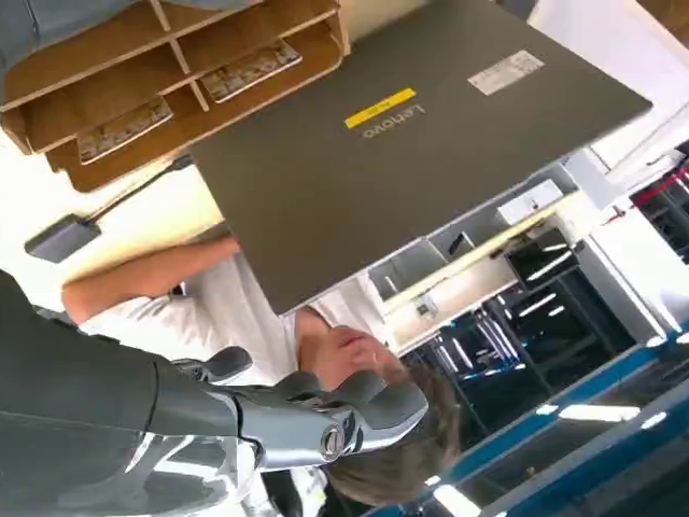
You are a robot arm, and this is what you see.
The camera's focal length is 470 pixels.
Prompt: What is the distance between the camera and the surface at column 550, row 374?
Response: ~583.9 centimetres

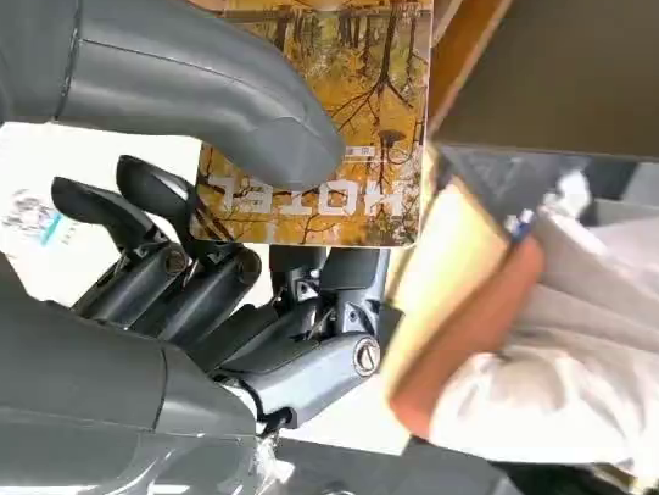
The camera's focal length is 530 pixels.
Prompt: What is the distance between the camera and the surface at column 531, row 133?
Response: ~36.4 centimetres

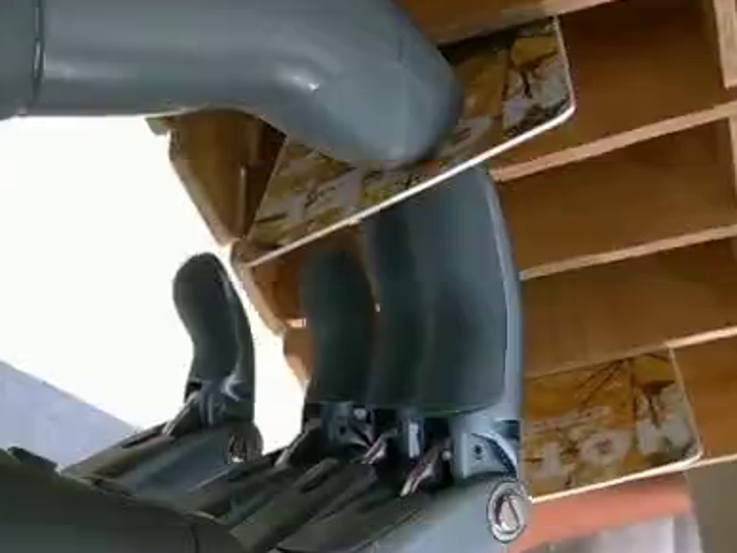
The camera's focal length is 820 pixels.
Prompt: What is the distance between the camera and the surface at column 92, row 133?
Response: ~27.1 centimetres

